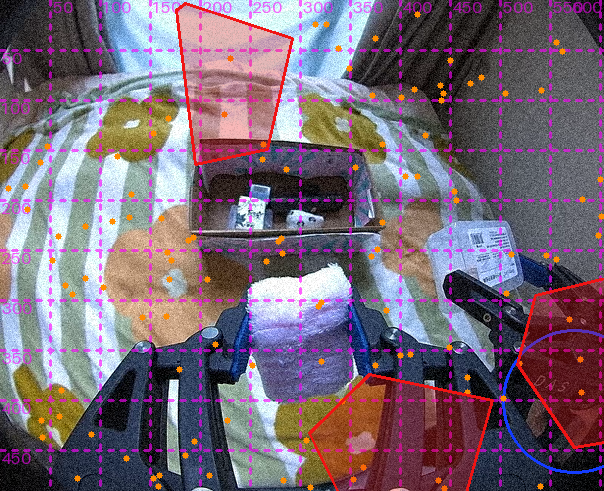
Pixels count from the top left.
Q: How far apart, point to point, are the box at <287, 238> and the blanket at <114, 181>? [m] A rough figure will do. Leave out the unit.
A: 0.38
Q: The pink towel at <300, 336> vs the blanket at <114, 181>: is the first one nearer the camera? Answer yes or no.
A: Yes.
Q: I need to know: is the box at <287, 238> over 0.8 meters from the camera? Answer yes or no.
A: No.
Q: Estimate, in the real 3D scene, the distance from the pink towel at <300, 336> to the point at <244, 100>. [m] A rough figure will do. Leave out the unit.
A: 0.63
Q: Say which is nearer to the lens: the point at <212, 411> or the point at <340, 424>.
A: point at <212, 411>
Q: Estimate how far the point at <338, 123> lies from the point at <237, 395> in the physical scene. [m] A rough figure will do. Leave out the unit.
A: 0.65
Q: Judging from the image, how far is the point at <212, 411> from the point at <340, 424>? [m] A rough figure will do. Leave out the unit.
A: 0.35
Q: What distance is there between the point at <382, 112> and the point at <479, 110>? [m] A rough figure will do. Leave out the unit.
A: 0.52
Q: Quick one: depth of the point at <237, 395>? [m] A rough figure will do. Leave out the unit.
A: 0.27
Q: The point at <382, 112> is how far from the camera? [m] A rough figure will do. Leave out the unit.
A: 0.72
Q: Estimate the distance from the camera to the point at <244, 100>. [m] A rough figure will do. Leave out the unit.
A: 0.55
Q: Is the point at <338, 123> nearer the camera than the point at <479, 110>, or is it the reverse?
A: point at <338, 123>
